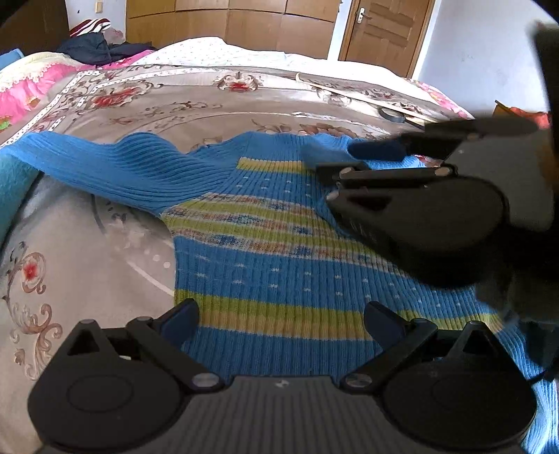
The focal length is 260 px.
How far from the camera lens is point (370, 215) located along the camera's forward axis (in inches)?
3.98

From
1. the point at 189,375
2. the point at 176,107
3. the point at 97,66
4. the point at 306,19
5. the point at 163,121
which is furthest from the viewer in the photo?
the point at 306,19

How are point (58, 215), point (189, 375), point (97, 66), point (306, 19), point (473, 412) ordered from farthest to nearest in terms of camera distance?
1. point (306, 19)
2. point (97, 66)
3. point (58, 215)
4. point (189, 375)
5. point (473, 412)

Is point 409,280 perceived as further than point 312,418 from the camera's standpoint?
Yes

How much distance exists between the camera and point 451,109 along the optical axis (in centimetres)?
79.1

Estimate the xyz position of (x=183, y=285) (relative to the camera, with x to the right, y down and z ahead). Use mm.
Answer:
(-60, 27, 150)

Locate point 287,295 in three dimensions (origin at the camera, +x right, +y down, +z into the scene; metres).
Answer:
(0.004, 0.033, 0.160)

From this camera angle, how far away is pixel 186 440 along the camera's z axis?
38mm

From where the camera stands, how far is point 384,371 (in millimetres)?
62

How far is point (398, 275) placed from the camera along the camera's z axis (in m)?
0.190

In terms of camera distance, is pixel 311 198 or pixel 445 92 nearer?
pixel 311 198

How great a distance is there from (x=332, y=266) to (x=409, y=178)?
94 mm

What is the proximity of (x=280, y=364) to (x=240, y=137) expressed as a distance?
24.0 cm

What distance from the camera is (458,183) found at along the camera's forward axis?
0.277 feet

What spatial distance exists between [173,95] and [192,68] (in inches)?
4.85

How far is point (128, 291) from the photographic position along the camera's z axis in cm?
14.6

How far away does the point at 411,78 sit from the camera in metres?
2.260

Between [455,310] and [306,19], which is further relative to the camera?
[306,19]

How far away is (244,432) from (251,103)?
479 millimetres

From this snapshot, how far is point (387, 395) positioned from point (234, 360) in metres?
0.097

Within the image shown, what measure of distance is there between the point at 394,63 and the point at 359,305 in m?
3.049

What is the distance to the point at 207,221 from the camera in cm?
18.5

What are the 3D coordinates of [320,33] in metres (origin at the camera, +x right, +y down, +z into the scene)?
(0.314, -1.640, 1.543)
